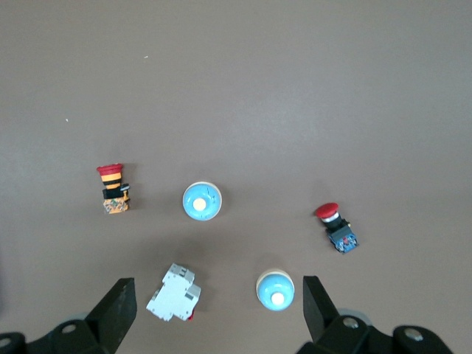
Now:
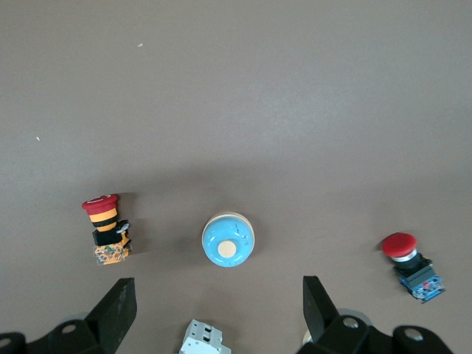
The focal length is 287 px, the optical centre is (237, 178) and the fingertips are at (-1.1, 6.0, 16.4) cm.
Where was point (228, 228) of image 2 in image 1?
[202, 191]
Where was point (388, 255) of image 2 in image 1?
[319, 218]
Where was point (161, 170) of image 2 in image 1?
[156, 148]
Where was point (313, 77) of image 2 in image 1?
[270, 85]
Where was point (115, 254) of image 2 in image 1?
[118, 206]
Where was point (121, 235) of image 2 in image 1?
[123, 193]
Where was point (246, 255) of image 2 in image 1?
[215, 213]
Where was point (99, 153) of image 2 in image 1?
[111, 132]
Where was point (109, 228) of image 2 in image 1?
[115, 187]
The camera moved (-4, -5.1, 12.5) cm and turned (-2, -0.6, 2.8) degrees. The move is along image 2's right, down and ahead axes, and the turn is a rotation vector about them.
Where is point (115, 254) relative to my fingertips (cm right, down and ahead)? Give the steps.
In image 1: (118, 206)
Lens distortion: small
Without the rotation = (118, 206) rotated by (2, 0.6, -2.8) degrees = (123, 201)
Disparity in y = 201 - 254 = -53 px
Pixels from centre = 201 - 178 = 23 px
Depth = (focal length × move down - pixels from centre × move ahead) / disparity = (287 × (-5.1) - 23 × 12.5) / (-53) = (-1463.7 - 287.5) / (-53) = -1751.2 / (-53) = 33.0 cm
Right of the camera ≈ -14.2 cm
Down from the camera ≈ 8.8 cm
From the fingertips = (right, down, depth) - fingertips = (-14.2, 8.8, 33.0) - (-1.1, 6.0, 16.4) = (-13.1, 2.8, 16.6) cm
Between the fingers? no
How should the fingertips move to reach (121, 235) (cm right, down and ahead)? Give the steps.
In image 1: (123, 193)
Lens distortion: small
Without the rotation = (123, 193) rotated by (2, 0.6, -2.8) degrees = (127, 188)
Disparity in y = 188 - 235 = -47 px
Pixels from centre = 188 - 178 = 10 px
Depth = (focal length × move down - pixels from centre × move ahead) / disparity = (287 × (-5.1) - 10 × 12.5) / (-47) = (-1463.7 - 125) / (-47) = -1588.7 / (-47) = 33.8 cm
Right of the camera ≈ -13.8 cm
Down from the camera ≈ 6.8 cm
From the fingertips = (right, down, depth) - fingertips = (-13.8, 6.8, 33.8) - (-1.1, 6.0, 16.4) = (-12.7, 0.8, 17.4) cm
Between the fingers? no
